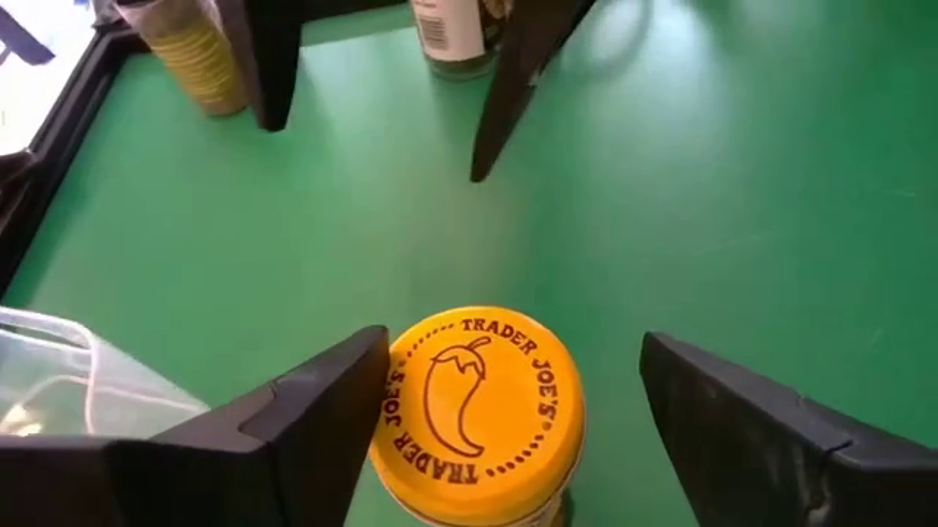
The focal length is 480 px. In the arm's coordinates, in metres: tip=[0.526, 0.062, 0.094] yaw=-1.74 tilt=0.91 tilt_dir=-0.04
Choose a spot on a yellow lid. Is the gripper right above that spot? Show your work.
Yellow lid: at (479, 425)
Spot straight below the gripper: (517, 351)
Offset right in the picture ≈ -0.007 m
Offset up in the picture ≈ -0.018 m
Picture right, in the arm's axes = (cos(yaw), sin(yaw)) = (cos(-1.74), sin(-1.74)) = (-0.168, -0.986)
Picture up, in the arm's axes = (-sin(yaw), cos(yaw)) = (0.986, -0.168)
Move = offset right × picture right + offset up × picture up = -0.007 × (-0.168, -0.986) + (-0.018) × (0.986, -0.168) = (-0.017, 0.010) m
Goal = tip + move = (0.526, 0.062) + (-0.017, 0.010) = (0.509, 0.072) m
Length of the move = √((-0.017)² + 0.010²) = 0.01972 m
Lined up (within 0.02 m)? 0.01972 < 0.02, so yes
